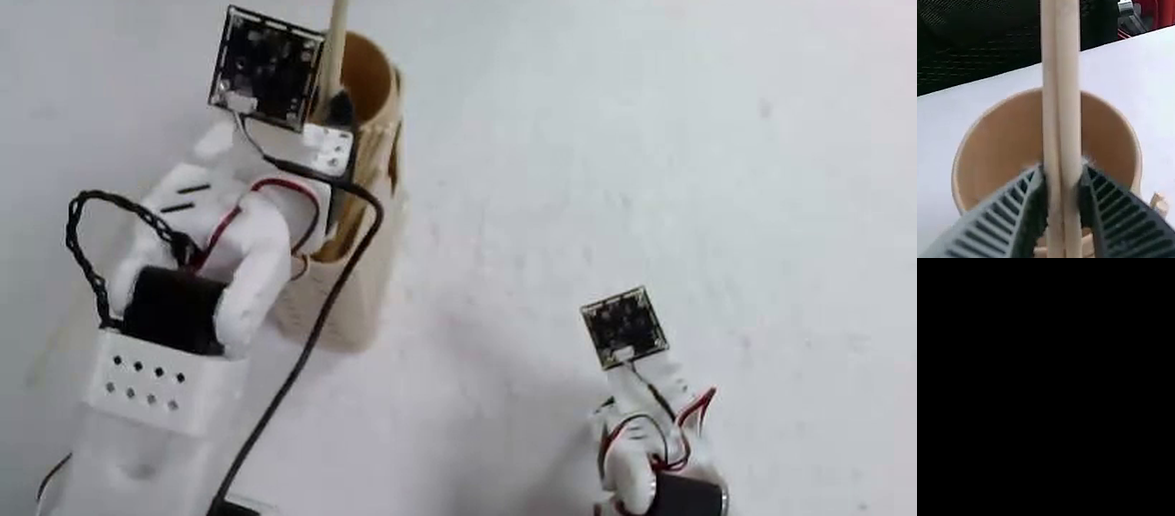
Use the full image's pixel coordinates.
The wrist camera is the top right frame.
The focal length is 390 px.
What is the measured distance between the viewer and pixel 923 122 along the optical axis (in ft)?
1.476

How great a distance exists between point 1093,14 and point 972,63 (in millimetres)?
246

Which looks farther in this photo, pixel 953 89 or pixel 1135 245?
pixel 953 89

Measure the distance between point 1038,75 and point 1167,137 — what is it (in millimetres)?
168

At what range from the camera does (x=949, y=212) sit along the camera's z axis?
14.65 inches

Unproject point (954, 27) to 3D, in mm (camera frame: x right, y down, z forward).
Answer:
(-158, -176, 685)

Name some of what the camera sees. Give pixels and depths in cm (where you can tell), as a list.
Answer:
- wooden chopstick [1059, 64]: 12.0 cm
- brown paper cup [1102, 138]

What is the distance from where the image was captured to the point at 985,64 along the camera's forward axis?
74.9 cm

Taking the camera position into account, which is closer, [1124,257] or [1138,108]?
[1124,257]

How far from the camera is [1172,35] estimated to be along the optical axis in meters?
0.448

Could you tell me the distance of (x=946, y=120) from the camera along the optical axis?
1.458 ft

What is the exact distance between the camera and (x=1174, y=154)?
354mm

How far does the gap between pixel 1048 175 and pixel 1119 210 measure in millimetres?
32

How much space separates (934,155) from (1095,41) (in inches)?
17.38

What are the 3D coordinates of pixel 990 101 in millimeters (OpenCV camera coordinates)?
(-62, -31, 447)

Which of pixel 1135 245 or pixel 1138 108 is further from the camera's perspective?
pixel 1138 108

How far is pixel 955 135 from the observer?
0.428m

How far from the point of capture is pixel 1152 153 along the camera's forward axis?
361 mm
